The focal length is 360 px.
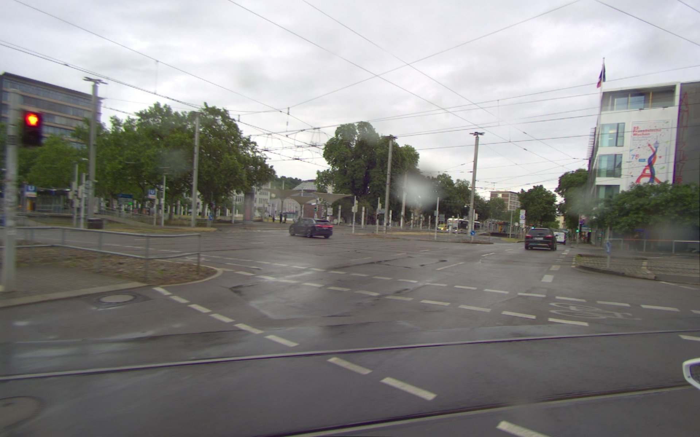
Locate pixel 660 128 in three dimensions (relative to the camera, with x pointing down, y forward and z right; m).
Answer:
(-8.80, 35.49, 30.43)

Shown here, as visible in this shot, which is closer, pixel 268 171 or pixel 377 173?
pixel 268 171

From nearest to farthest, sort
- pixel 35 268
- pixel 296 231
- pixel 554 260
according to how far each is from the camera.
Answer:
pixel 35 268 < pixel 554 260 < pixel 296 231

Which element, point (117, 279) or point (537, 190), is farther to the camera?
point (537, 190)

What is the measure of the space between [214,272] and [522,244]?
21217 mm

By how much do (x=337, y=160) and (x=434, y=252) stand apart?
63683 millimetres

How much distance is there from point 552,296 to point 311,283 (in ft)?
16.3

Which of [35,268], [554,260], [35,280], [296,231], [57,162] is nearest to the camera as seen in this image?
[35,280]

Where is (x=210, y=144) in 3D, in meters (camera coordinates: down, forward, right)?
(-9.11, 44.09, -17.52)

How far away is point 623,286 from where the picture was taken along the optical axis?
8.40m

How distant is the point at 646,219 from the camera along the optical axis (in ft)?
95.8

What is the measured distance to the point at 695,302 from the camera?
689 centimetres

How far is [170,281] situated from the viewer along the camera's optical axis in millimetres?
7453

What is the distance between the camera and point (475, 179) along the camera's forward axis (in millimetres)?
39462

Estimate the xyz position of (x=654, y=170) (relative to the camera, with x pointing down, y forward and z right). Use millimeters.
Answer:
(-4841, 35674, 30043)

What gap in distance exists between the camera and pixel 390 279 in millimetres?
8870

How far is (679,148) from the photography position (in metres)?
35.5

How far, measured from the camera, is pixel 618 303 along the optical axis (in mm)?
6673

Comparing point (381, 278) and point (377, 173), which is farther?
point (377, 173)

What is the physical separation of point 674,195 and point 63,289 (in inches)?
1513

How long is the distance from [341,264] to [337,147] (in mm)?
68506

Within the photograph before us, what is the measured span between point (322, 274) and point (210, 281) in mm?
2661

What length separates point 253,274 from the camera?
350 inches
